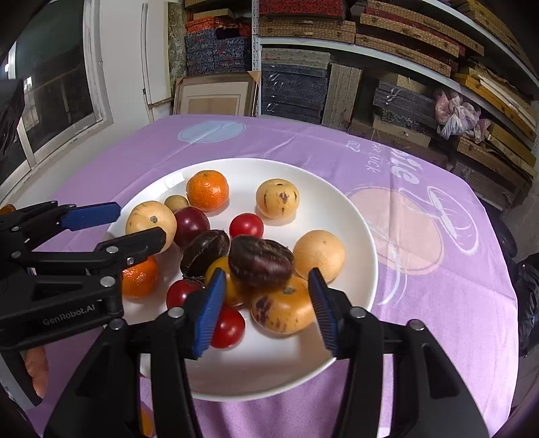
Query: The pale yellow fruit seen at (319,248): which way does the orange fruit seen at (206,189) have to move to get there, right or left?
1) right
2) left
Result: 1) right
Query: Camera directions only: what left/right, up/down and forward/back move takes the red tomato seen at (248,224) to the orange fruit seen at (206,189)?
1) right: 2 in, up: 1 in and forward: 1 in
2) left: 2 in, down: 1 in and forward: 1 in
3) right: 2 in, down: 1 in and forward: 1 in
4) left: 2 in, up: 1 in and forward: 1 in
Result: 4) left: 2 in, up: 1 in and forward: 1 in
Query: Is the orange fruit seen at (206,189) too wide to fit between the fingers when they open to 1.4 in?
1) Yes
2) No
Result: 1) Yes
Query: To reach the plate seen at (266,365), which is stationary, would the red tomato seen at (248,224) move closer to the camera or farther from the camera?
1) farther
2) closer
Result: 2) closer
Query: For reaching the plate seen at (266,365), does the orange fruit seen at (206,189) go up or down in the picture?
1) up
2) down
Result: 2) down
